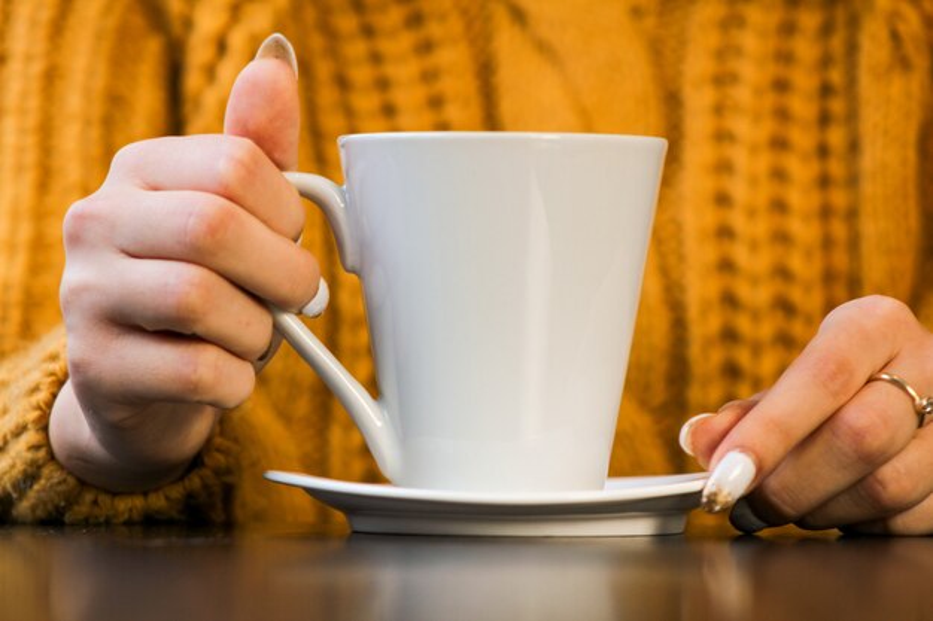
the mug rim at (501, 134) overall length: 0.095 meters.
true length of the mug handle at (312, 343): 0.099 meters.
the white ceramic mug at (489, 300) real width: 0.107 meters.
